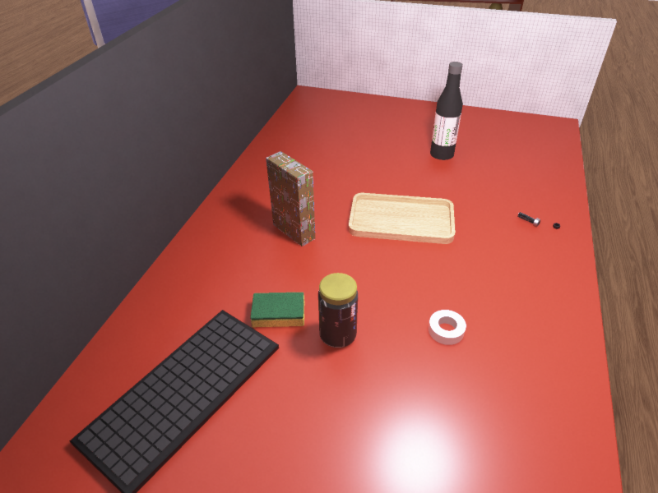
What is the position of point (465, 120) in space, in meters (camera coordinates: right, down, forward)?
(0.380, -0.352, 1.420)

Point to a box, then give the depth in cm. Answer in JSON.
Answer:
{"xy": [291, 197], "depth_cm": 97.1}

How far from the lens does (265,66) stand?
1.343 metres

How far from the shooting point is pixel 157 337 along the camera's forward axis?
86.7 centimetres

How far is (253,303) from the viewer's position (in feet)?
2.906

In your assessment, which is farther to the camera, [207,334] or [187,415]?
[207,334]

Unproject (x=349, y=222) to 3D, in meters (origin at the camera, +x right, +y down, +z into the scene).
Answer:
(0.042, -0.051, 1.065)

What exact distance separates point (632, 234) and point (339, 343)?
1.768 meters

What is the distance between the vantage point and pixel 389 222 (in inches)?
42.70

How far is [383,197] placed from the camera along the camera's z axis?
3.723 feet

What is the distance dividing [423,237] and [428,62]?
652mm

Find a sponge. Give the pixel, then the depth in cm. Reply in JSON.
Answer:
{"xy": [278, 309], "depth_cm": 87.5}

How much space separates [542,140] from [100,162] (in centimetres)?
107.3

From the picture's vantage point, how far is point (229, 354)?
821mm

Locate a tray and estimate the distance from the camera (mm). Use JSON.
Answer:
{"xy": [402, 218], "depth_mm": 1094}

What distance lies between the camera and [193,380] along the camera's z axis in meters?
0.782

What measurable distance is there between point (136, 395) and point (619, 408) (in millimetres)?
1390

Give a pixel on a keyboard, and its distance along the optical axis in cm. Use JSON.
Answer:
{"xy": [173, 402], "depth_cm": 75.5}

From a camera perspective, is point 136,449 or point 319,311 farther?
point 319,311

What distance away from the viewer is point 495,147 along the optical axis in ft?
4.299
